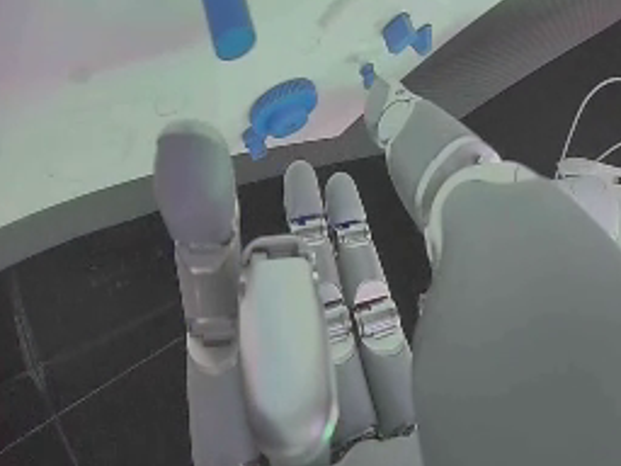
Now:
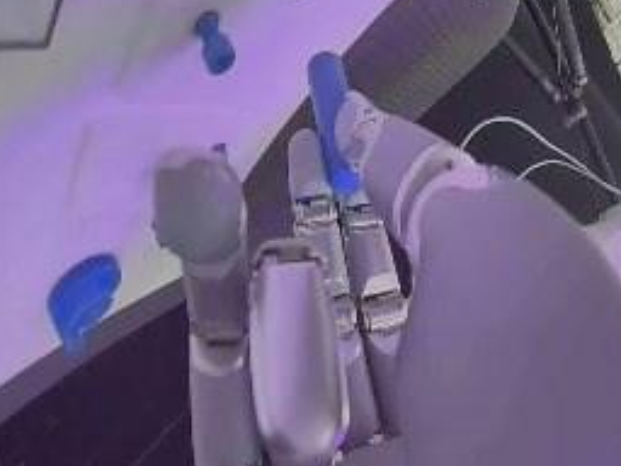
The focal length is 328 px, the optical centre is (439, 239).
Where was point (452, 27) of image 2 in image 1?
out of view
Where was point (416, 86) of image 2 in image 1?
[554, 33]
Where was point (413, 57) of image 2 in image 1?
[563, 6]
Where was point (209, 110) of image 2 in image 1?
out of view
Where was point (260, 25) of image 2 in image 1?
out of view
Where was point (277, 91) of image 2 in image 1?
out of view
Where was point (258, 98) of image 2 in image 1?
out of view
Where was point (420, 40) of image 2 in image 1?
out of view
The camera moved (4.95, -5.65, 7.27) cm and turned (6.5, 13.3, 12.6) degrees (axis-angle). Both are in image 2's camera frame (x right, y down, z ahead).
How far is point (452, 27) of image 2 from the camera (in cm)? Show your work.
In image 1: out of view, so can't triangulate
Estimated depth ~ 36.7 cm
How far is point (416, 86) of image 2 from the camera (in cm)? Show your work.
In image 1: (554, 33)
Lens distortion: too large to triangulate
Estimated depth ~ 46.9 cm
